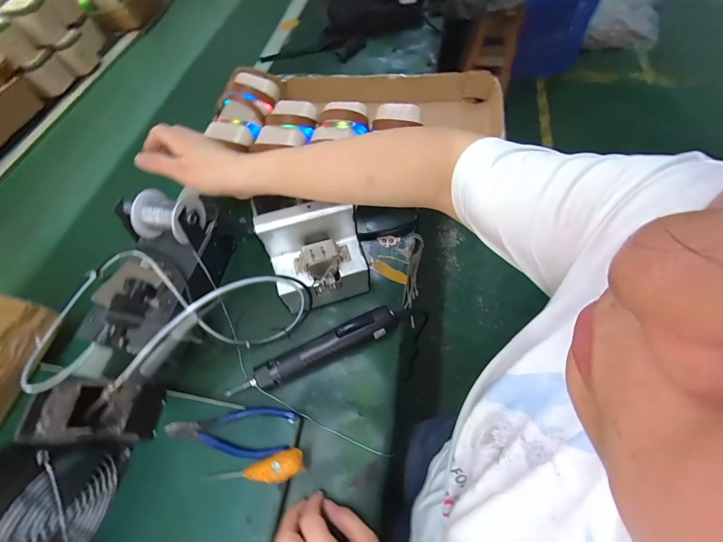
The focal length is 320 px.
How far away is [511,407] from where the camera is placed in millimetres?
275

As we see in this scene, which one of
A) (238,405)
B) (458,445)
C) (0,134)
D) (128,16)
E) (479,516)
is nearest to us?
(479,516)

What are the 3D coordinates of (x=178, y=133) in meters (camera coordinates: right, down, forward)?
(-0.210, -0.157, 0.365)

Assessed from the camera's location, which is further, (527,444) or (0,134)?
(0,134)

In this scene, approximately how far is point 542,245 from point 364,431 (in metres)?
0.296

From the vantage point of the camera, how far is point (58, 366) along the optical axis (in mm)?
440

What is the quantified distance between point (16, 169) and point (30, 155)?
0.148 feet

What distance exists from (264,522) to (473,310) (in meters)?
1.021

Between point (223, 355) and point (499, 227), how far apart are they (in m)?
0.404

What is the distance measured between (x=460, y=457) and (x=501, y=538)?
92mm

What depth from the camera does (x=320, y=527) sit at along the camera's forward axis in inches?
12.54

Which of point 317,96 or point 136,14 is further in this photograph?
point 136,14

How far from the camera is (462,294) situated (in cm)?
125.1

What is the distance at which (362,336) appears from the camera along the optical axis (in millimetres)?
429

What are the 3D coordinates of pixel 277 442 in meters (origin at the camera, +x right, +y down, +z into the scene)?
(-0.102, 0.206, 0.383)

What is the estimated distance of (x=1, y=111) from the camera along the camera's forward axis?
2.141 ft

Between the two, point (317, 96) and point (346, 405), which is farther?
point (317, 96)

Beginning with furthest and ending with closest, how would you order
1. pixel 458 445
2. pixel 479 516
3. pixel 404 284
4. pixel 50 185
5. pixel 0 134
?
1. pixel 50 185
2. pixel 0 134
3. pixel 404 284
4. pixel 458 445
5. pixel 479 516

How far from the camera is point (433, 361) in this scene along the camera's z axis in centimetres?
112.9

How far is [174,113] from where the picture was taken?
0.794 metres

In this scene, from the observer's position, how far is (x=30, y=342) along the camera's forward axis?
41.5 cm

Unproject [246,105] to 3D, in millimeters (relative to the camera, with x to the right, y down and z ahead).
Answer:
(-198, -287, 551)

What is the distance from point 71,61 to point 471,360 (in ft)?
4.587
